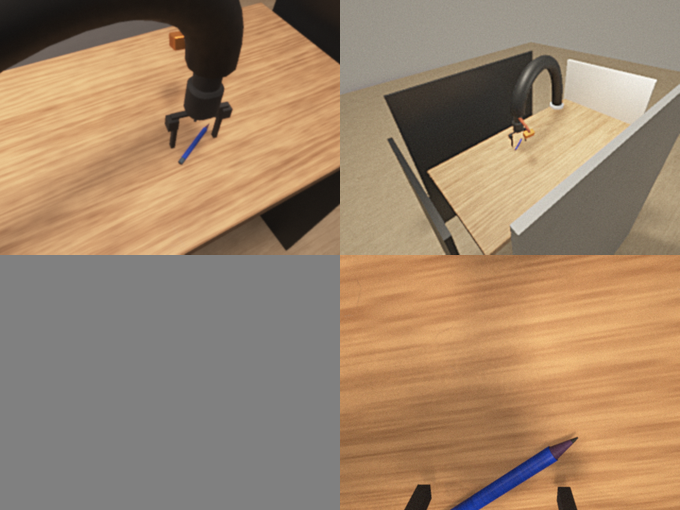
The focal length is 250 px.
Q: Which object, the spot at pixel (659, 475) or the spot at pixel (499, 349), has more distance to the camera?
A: the spot at pixel (659, 475)
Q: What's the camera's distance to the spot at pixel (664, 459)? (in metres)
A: 0.155 meters
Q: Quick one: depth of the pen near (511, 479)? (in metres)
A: 0.151 meters
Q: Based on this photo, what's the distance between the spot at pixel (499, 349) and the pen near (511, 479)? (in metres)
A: 0.077 meters
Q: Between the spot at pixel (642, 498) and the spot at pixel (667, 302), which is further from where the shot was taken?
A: the spot at pixel (642, 498)
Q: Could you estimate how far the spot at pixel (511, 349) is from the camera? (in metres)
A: 0.137 meters
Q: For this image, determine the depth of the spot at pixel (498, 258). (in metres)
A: 0.124 meters
